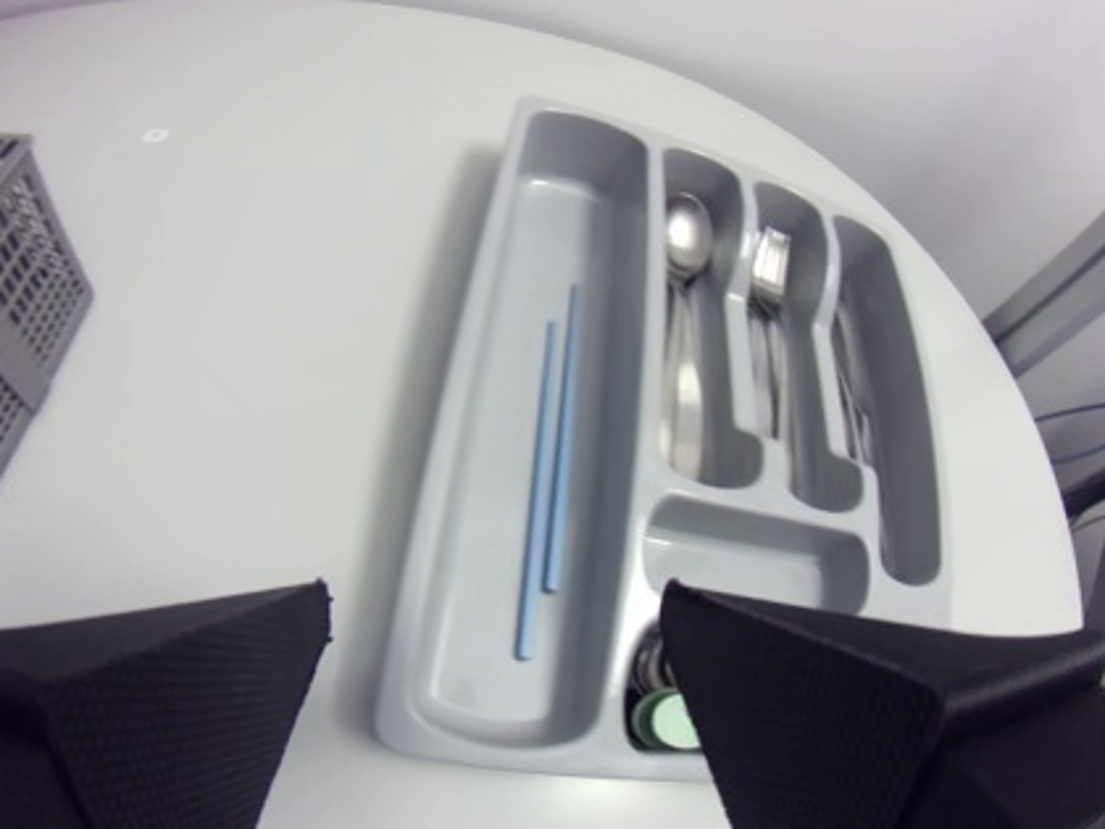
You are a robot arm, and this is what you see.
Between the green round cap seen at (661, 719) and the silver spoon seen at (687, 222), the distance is 29.2cm.
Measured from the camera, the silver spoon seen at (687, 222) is 35.3cm away.
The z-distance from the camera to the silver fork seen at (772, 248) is 36.8cm.
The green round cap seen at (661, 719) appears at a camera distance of 22.5cm.
